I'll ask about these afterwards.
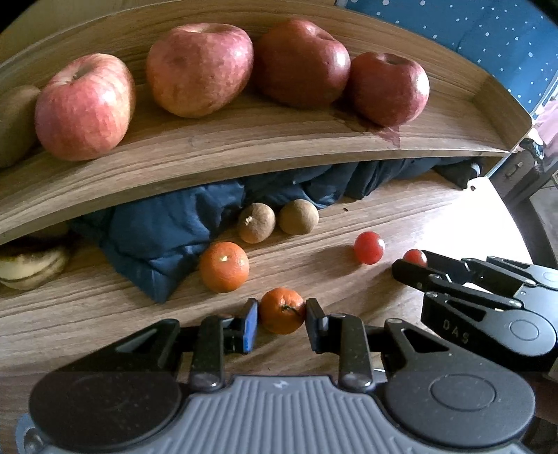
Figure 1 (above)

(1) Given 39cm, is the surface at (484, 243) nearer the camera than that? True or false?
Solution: true
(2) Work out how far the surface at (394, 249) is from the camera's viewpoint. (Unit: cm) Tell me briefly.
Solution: 21.2cm.
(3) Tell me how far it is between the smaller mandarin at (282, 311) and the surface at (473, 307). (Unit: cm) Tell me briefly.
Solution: It comes to 10.9cm.
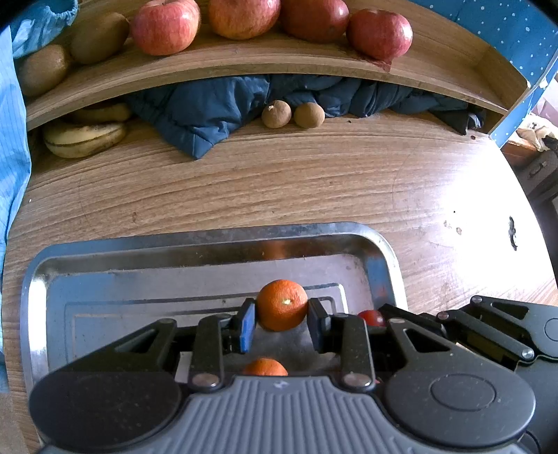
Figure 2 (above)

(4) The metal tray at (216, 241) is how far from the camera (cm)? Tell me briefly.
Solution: I'd say 16.7cm.
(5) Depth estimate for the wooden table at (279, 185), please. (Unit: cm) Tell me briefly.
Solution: About 21.0cm.
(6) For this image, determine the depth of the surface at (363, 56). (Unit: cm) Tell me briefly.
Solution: The camera is 20.4cm from the surface at (363, 56).
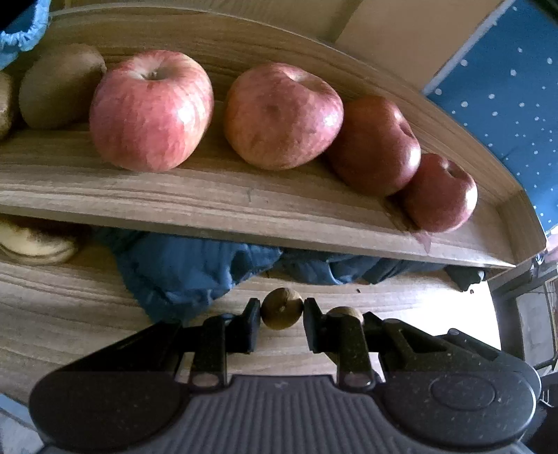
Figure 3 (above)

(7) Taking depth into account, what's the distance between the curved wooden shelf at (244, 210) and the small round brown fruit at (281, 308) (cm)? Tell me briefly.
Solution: Looks like 5.7cm.
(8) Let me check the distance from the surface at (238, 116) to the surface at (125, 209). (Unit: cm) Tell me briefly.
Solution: 7.2cm
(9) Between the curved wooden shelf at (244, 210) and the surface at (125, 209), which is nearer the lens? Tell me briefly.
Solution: The surface at (125, 209), it seems.
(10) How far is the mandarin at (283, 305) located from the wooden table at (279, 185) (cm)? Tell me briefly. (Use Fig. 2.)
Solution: Best guess: 10.6cm.
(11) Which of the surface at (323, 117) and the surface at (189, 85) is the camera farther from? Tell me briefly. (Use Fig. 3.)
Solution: The surface at (323, 117), by depth.
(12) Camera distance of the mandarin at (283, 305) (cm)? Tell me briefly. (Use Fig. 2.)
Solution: Its depth is about 14.1cm.
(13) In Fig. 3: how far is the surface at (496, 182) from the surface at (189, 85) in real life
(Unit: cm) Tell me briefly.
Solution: Estimated: 37.9cm.
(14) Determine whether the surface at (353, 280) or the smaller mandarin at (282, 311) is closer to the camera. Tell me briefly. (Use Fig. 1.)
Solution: The smaller mandarin at (282, 311) is nearer the lens.
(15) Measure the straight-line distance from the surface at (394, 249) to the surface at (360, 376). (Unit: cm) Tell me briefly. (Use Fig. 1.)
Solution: Somewhere around 17.3cm.
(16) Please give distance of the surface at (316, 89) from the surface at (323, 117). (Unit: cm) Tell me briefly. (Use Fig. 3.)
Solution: About 1.9cm.
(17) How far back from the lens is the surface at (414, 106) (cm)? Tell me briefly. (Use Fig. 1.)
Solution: Close to 14.8cm.
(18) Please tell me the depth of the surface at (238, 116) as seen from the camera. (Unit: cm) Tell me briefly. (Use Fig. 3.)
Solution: It's 11.6cm away.
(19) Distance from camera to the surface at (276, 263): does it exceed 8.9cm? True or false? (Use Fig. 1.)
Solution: true
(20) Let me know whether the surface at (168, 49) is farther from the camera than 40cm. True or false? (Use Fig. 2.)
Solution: false
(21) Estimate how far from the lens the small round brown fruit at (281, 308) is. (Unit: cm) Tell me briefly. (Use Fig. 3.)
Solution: About 14.0cm.
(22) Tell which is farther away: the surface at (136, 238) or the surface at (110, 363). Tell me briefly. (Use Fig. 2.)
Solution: It would be the surface at (136, 238).
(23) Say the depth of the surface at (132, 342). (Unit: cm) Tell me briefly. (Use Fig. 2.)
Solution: Looks like 7.3cm.
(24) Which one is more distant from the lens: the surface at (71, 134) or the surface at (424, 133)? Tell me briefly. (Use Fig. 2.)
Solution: The surface at (424, 133), by depth.
